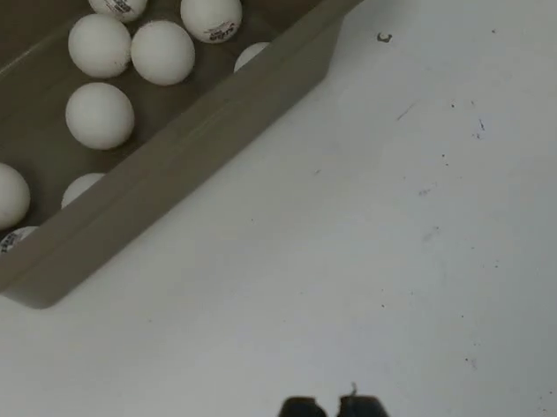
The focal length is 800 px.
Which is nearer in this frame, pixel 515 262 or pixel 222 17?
pixel 515 262

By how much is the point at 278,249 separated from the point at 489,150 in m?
0.146

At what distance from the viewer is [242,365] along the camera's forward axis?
1.396ft

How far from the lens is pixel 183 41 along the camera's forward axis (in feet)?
1.677

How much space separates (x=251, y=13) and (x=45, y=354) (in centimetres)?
27.2

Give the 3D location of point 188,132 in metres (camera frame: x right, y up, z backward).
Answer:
(-0.044, 0.037, -0.394)

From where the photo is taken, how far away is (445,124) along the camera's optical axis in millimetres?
504

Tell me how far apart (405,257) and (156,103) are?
7.72 inches

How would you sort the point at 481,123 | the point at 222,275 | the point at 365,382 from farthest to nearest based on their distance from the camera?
the point at 481,123
the point at 222,275
the point at 365,382

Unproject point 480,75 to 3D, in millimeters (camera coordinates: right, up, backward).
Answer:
(133, 87, -524)

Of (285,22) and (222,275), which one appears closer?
(222,275)

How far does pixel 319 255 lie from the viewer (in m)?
0.459

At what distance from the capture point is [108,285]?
45.9 cm

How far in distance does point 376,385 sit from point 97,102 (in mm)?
233

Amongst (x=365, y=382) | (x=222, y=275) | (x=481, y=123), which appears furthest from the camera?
(x=481, y=123)

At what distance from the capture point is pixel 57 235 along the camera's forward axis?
37.0 centimetres

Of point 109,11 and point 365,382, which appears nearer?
point 365,382

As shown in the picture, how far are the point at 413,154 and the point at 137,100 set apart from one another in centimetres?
18.4

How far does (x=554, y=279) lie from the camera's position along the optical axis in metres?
0.439

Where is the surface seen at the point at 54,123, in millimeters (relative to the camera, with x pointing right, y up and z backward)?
(-145, 54, -527)

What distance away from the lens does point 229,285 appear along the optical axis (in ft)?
1.485

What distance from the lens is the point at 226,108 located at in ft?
1.317
